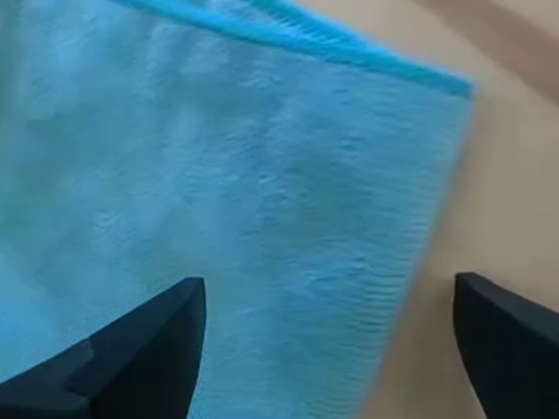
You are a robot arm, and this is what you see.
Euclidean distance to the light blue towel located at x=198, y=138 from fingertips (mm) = 60
